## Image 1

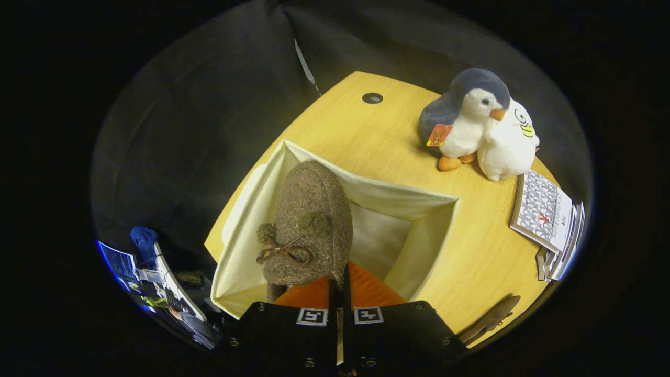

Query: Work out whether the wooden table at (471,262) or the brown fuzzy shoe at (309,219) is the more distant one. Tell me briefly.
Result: That would be the wooden table.
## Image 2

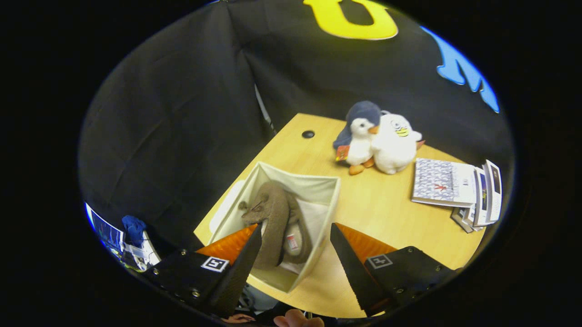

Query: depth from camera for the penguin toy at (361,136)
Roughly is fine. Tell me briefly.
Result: Roughly 328 mm from the viewpoint.
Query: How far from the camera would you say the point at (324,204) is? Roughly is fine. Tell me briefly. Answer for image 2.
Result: Estimated at 358 mm.
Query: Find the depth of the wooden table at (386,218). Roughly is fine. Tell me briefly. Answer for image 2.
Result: The depth is 308 mm.
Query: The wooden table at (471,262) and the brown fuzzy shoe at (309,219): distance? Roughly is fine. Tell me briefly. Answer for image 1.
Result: Estimated: 302 mm.
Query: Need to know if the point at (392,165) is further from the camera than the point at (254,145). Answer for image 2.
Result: No.
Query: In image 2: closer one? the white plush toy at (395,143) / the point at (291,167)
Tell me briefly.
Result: Looks like the white plush toy at (395,143).
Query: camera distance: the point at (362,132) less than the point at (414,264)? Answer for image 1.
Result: No.
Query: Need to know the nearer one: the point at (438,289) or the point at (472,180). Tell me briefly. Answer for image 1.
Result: The point at (438,289) is closer.
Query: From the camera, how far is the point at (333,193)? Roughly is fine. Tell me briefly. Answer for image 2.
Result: Roughly 290 mm from the viewpoint.
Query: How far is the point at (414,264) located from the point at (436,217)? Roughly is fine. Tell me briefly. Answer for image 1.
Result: About 61 mm, straight-line.
